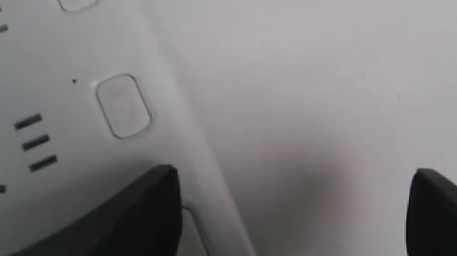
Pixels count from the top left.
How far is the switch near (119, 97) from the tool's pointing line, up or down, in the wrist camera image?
up: 1.1 inches
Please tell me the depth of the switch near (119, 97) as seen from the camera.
5.2 inches
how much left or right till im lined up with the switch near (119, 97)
left: 1.9 inches
